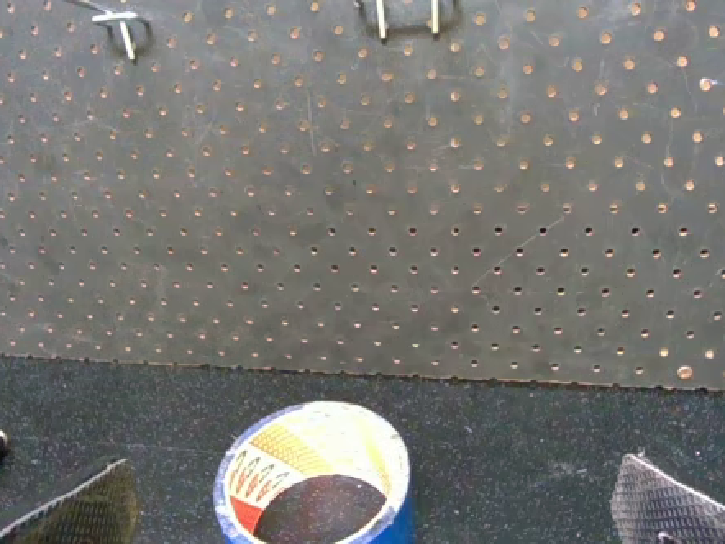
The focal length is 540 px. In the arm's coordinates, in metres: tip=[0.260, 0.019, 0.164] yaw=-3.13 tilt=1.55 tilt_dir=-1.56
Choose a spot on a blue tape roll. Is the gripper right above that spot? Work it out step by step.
Blue tape roll: pixel (337, 428)
Going straight down, the gripper lands: below the image
Gap right in the image: about -0.029 m
Gap up in the image: about 0.131 m
Image right, in the arm's axes = (cos(yaw), sin(yaw)) = (cos(-3.13), sin(-3.13)) = (-1.000, -0.012)
Image up, in the arm's axes = (-sin(yaw), cos(yaw)) = (0.012, -1.000)
Move = gap right * image right + gap up * image up = -0.029 * (-1.000, -0.012) + 0.131 * (0.012, -1.000) = (0.031, -0.131) m
Target = tip + move = (0.260, 0.019) + (0.031, -0.131) = (0.291, -0.112) m
Length of the move = sqrt(0.031^2 + (-0.131)^2) = 0.135 m
Lined up (within 0.02 m)? 0.135 >= 0.02, so no
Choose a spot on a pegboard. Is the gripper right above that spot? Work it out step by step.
Pegboard: pixel (563, 194)
Going straight down, the gripper lands: below the image
Gap right in the image: about 0.103 m
Gap up in the image: about 0.231 m
Image right, in the arm's axes = (cos(yaw), sin(yaw)) = (cos(-3.13), sin(-3.13)) = (-1.000, -0.012)
Image up, in the arm's axes = (-sin(yaw), cos(yaw)) = (0.012, -1.000)
Move = gap right * image right + gap up * image up = 0.103 * (-1.000, -0.012) + 0.231 * (0.012, -1.000) = (-0.100, -0.232) m
Target = tip + move = (0.260, 0.019) + (-0.100, -0.232) = (0.160, -0.213) m
Length of the move = sqrt((-0.100)^2 + (-0.232)^2) = 0.253 m
Lined up (within 0.02 m)? 0.253 >= 0.02, so no
